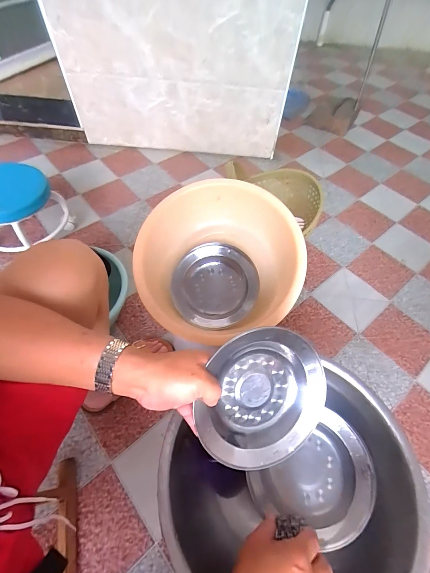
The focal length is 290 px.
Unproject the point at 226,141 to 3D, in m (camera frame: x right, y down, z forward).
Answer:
(0.053, -0.645, 1.278)

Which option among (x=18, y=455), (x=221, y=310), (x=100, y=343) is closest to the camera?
(x=100, y=343)

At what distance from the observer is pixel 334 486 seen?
45.3 centimetres

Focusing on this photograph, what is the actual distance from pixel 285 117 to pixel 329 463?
1.641 metres

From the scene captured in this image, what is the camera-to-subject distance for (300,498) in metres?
0.449

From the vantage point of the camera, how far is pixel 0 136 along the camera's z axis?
1.414 m

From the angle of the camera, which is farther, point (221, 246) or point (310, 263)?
point (310, 263)

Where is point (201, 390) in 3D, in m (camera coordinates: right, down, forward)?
(-0.015, 0.119, 0.330)

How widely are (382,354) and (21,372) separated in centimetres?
89.2

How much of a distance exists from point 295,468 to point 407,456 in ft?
0.563

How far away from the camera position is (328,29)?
1752mm

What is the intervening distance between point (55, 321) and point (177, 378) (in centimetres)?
16.0

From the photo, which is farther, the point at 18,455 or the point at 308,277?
the point at 308,277

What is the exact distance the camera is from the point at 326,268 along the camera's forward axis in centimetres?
102.4

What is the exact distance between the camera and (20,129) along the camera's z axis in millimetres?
1417

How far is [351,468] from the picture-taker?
1.503 ft

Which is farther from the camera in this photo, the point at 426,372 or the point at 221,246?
the point at 426,372

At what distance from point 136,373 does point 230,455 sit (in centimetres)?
17.5

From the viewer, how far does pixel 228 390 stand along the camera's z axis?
394 millimetres

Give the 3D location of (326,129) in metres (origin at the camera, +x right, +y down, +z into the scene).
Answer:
(0.576, -0.809, 1.478)

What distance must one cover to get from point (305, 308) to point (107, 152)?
116.8 centimetres

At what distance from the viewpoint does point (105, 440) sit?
70.6cm

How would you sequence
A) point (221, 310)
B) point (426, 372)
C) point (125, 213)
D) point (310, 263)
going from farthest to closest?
1. point (125, 213)
2. point (310, 263)
3. point (426, 372)
4. point (221, 310)
